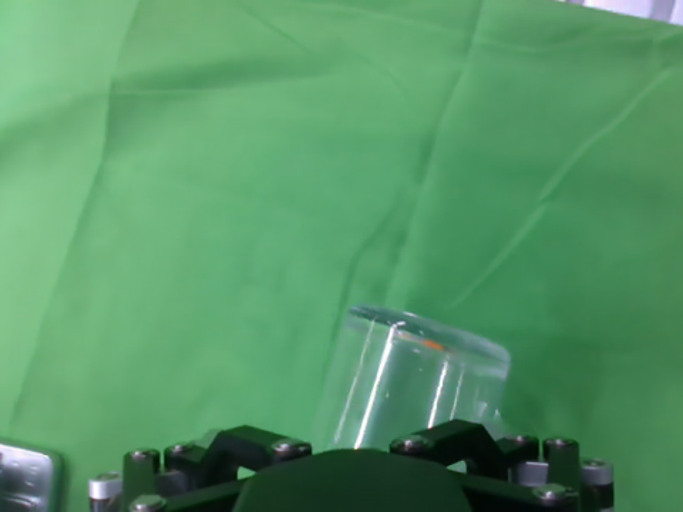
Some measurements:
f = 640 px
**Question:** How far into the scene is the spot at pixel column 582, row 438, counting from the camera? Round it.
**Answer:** Approx. 0.29 m

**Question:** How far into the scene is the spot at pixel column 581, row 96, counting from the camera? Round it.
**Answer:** Approx. 0.30 m

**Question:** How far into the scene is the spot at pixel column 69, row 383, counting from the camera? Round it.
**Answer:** Approx. 0.36 m

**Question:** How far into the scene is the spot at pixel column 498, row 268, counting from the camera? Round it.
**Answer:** Approx. 0.30 m

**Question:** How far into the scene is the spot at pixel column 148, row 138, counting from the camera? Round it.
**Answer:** Approx. 0.36 m

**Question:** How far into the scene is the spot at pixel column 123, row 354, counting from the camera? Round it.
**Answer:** Approx. 0.35 m

